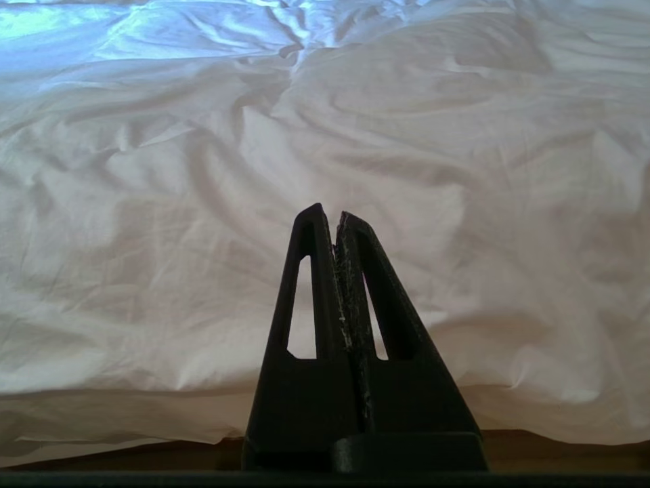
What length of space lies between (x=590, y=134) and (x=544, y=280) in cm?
13.7

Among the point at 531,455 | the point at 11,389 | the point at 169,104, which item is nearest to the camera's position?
the point at 11,389

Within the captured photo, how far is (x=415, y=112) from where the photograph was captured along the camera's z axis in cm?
39.0

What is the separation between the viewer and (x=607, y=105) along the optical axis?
1.333 ft

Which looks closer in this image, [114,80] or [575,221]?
[575,221]

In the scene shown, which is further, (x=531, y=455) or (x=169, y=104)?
(x=169, y=104)

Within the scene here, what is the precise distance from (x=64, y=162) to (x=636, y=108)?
51.8 cm

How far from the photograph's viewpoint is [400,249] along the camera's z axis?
326 mm

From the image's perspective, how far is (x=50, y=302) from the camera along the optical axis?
0.319 metres

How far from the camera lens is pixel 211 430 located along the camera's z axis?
336mm

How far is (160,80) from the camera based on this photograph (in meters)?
0.530

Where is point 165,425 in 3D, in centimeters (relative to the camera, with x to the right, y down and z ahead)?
(-13.2, 15.0, 35.2)

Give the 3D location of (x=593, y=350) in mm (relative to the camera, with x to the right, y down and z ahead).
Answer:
(203, 81, 342)

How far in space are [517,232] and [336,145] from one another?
0.516 feet

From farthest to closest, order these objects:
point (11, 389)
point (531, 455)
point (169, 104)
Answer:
point (169, 104)
point (531, 455)
point (11, 389)

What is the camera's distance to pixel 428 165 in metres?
0.350

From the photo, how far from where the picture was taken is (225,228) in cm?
33.5

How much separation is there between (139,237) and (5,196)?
0.125 m

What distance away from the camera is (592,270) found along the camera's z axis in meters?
0.343

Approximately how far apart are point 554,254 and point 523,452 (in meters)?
0.184

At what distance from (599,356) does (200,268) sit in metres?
0.312

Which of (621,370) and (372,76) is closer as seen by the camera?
(621,370)

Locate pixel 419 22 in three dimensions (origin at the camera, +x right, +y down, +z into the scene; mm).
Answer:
(115, -274, 547)
